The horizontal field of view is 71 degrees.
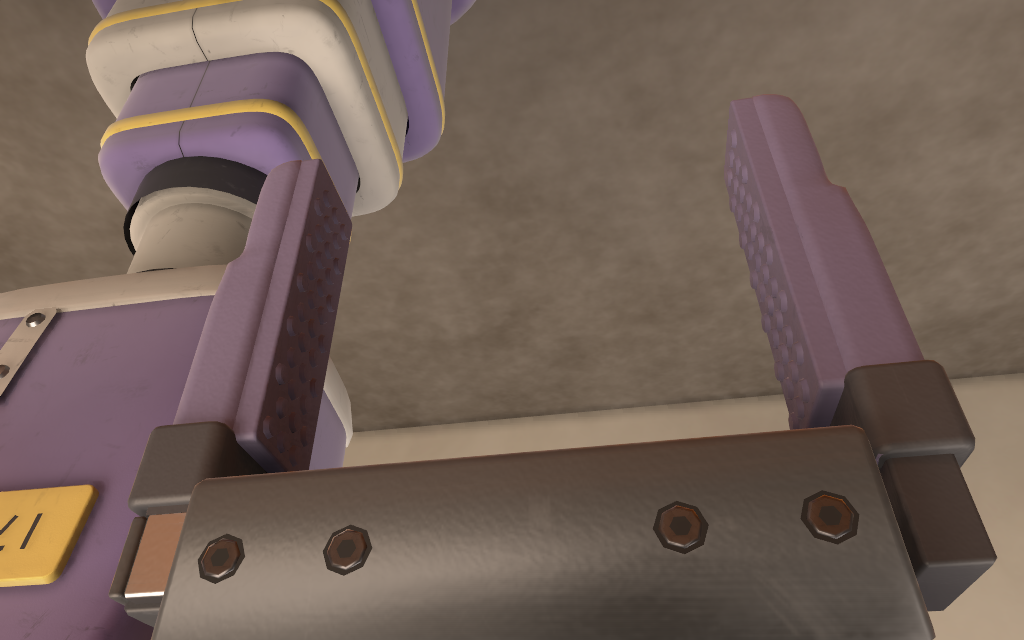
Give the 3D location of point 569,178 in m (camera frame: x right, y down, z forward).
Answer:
(0.114, -0.279, 1.421)

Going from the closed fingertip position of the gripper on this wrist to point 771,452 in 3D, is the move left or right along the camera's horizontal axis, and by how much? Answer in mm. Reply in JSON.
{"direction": "right", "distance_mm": 22}

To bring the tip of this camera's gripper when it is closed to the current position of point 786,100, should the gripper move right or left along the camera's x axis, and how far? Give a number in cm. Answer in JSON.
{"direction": "right", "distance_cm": 4.1}

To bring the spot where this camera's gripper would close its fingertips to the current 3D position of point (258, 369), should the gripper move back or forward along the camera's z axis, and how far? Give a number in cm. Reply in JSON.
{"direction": "back", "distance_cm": 2.9}

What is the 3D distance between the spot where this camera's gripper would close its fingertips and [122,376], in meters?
0.28

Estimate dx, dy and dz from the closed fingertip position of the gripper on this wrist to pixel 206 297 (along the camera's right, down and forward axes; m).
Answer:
(-0.159, 0.016, 0.242)

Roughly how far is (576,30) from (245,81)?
0.79m

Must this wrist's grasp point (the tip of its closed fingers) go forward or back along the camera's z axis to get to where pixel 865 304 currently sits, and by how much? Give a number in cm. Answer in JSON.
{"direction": "back", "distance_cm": 4.0}

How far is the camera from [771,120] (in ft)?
0.36

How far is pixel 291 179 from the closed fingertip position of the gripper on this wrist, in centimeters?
4.0

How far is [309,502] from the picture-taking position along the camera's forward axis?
0.07 m

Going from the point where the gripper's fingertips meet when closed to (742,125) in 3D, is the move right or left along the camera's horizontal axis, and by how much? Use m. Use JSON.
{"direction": "right", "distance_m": 0.033}

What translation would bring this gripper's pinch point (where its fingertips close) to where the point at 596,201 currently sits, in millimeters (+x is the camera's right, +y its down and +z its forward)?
(170, -215, 1343)

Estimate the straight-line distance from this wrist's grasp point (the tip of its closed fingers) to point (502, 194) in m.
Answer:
1.34

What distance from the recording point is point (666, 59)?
121.3 cm

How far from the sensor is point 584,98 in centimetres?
127.3

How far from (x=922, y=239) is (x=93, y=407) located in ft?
5.45

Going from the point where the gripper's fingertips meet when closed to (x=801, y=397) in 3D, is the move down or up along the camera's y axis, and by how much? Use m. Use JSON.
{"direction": "down", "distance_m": 0.037}

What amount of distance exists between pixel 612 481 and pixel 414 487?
20 millimetres

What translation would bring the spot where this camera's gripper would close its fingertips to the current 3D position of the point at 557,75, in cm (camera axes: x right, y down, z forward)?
(7.6, -39.3, 110.8)
